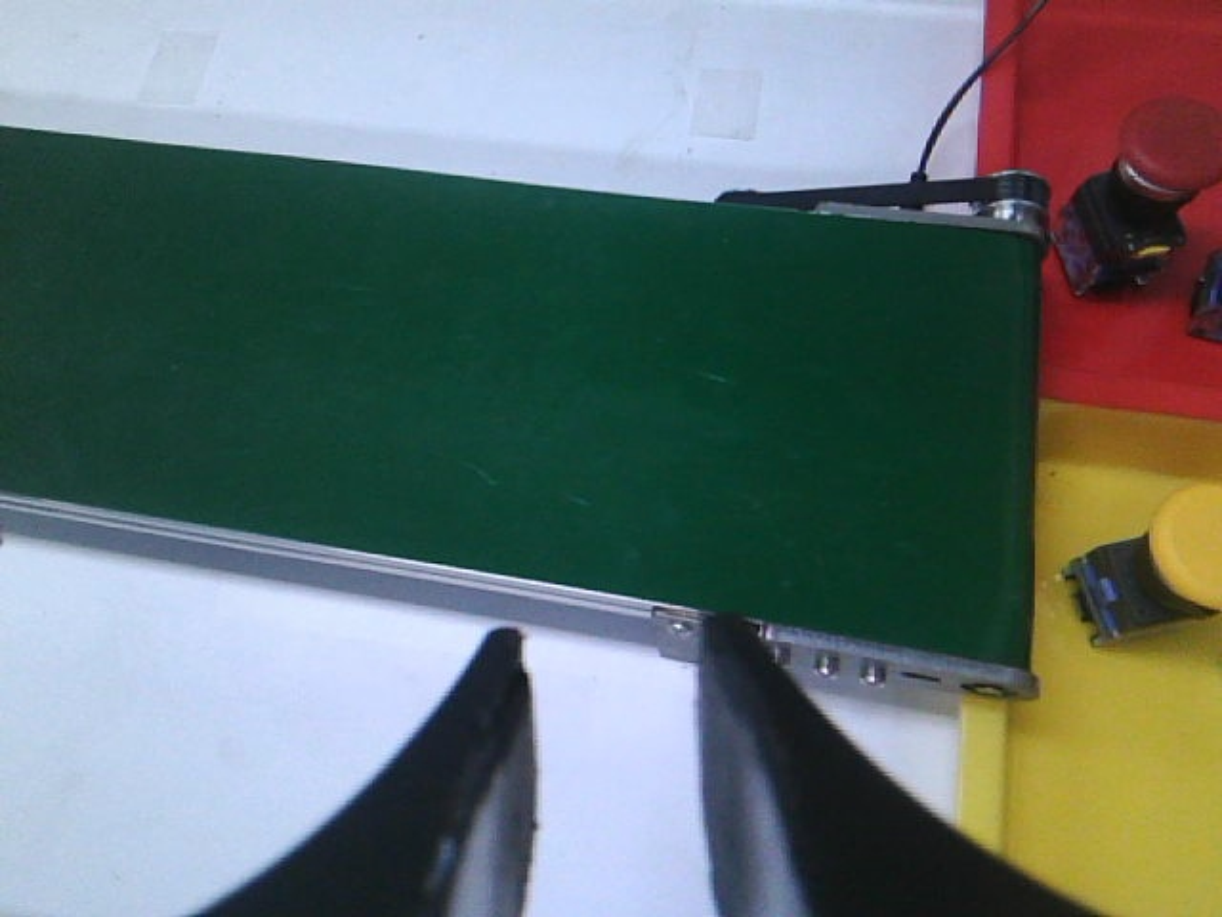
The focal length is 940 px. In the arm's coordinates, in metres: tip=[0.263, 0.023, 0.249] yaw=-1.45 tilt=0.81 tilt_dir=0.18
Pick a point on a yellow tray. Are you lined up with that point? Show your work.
Yellow tray: at (1125, 767)
Going straight down, the gripper lands at: (681, 825)
Error right in the picture: about 0.152 m
Error up in the picture: about 0.015 m
Picture right, in the arm's axes = (cos(yaw), sin(yaw)) = (cos(-1.45), sin(-1.45)) = (0.121, -0.993)
Picture up, in the arm's axes = (-sin(yaw), cos(yaw)) = (0.993, 0.121)
Move = error right * picture right + error up * picture up = 0.152 * (0.121, -0.993) + 0.015 * (0.993, 0.121) = (0.033, -0.149) m
Target = tip + move = (0.263, 0.023) + (0.033, -0.149) = (0.296, -0.126) m
Length of the move = sqrt(0.033^2 + (-0.149)^2) = 0.153 m
Lined up (within 0.02 m)? 0.153 >= 0.02, so no
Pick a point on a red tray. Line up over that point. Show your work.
Red tray: at (1106, 344)
Going straight down, the gripper lands at: (681, 825)
Error right in the picture: about 0.181 m
Error up in the picture: about 0.175 m
Picture right, in the arm's axes = (cos(yaw), sin(yaw)) = (cos(-1.45), sin(-1.45)) = (0.121, -0.993)
Picture up, in the arm's axes = (-sin(yaw), cos(yaw)) = (0.993, 0.121)
Move = error right * picture right + error up * picture up = 0.181 * (0.121, -0.993) + 0.175 * (0.993, 0.121) = (0.196, -0.159) m
Target = tip + move = (0.263, 0.023) + (0.196, -0.159) = (0.459, -0.136) m
Length of the move = sqrt(0.196^2 + (-0.159)^2) = 0.252 m
Lined up already (within 0.02 m)? 0.252 >= 0.02, so no
